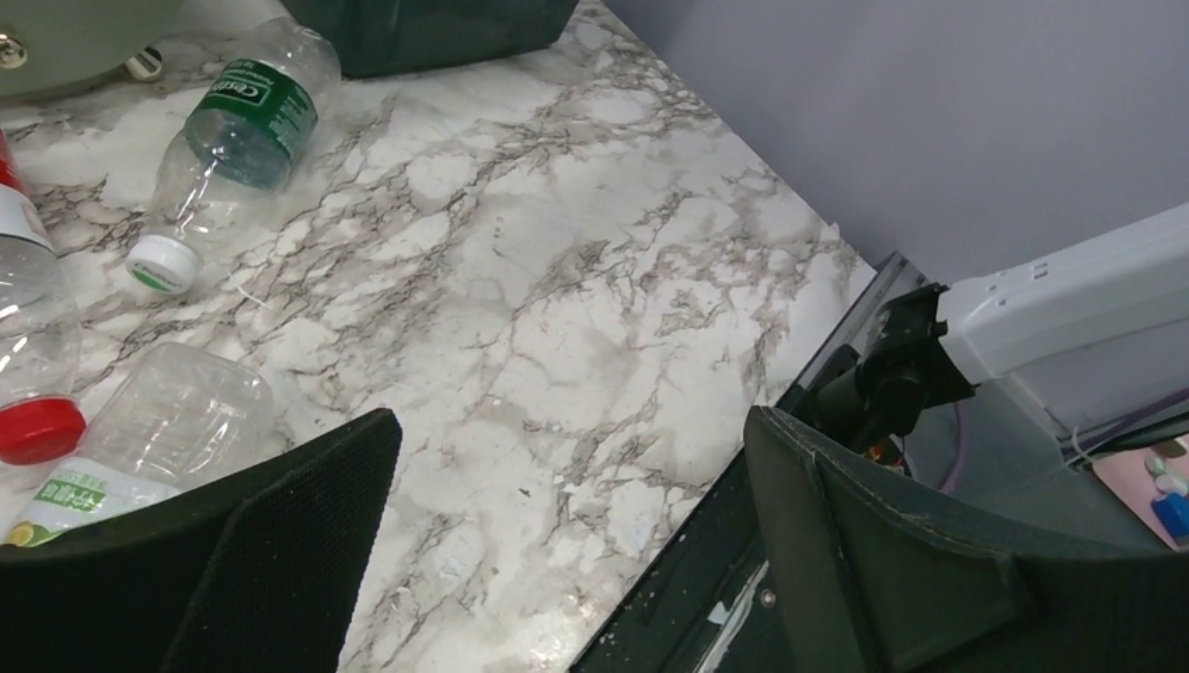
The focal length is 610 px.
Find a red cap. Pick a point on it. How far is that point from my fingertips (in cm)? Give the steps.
Where the fingertips would meet: pixel (570, 420), depth ≈ 14.9 cm
Red cap: pixel (42, 424), depth ≈ 27.0 cm
Forward = object depth − fingertip depth = 27.0 − 14.9 = 12.1 cm
Right of the fingertips ≈ -24.3 cm
Down from the fingertips ≈ 1.7 cm
Total distance = √(forward² + right² + down²) = √(12.1² + (-24.3)² + 1.7²) = 27.2 cm
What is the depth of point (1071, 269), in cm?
36.7
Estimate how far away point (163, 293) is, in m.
0.363
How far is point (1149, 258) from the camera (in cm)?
33.2
